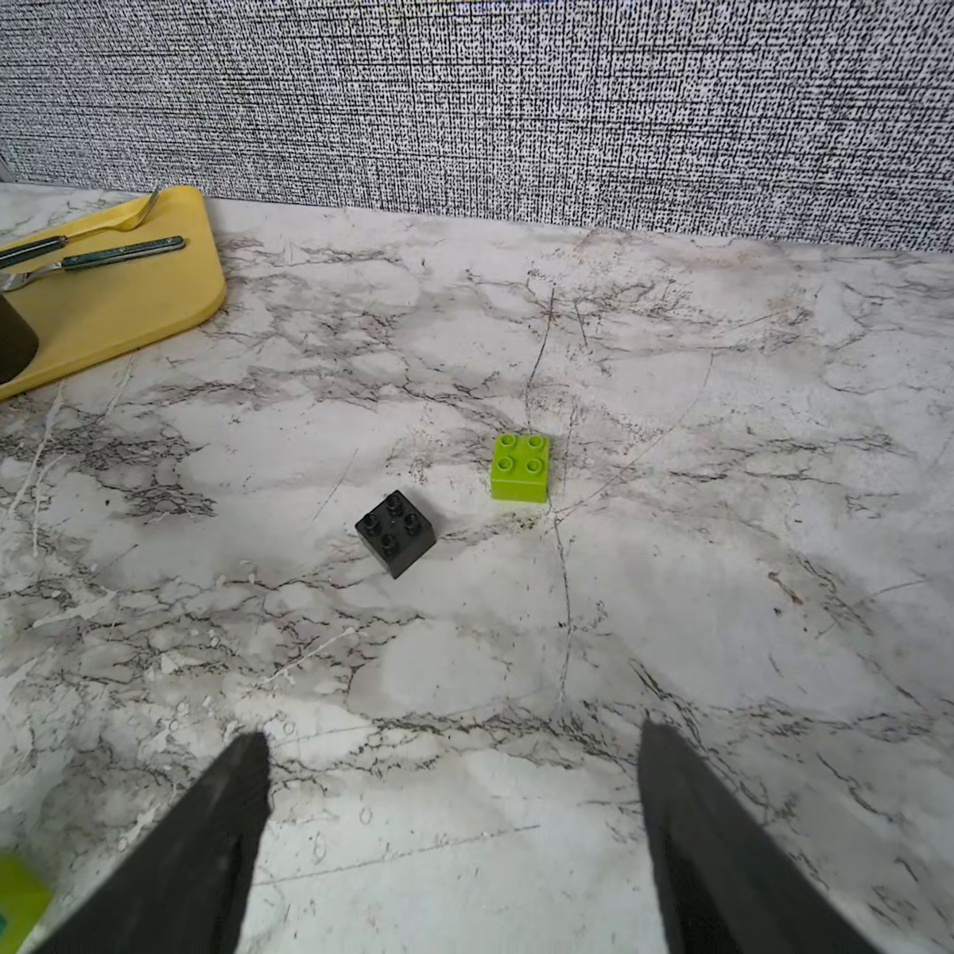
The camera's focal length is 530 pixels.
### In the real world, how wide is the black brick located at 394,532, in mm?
Best guess: 33 millimetres.

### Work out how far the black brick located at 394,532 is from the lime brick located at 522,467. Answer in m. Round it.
approx 0.08 metres

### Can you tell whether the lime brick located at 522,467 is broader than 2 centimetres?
Yes

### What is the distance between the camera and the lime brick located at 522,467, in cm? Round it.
The lime brick located at 522,467 sits about 31 centimetres away.

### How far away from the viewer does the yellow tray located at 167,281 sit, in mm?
Approximately 490 millimetres.

